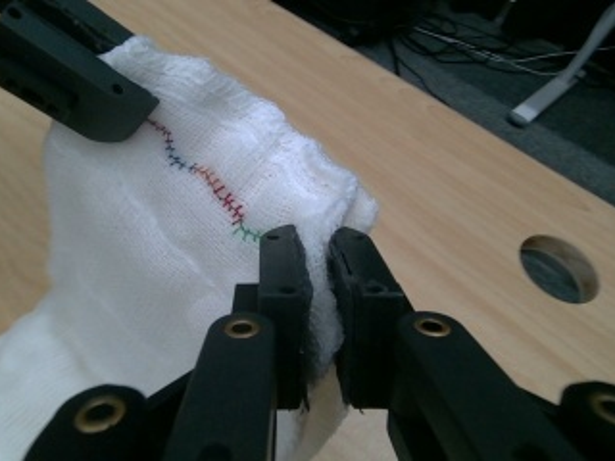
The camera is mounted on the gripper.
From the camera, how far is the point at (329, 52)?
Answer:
37.3 centimeters
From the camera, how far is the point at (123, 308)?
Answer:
14.0 centimeters
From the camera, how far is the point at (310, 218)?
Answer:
9.6 centimeters
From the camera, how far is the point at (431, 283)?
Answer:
24.8 centimeters
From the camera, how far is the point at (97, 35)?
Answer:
9.4 centimeters
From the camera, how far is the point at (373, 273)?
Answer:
8.0 centimeters
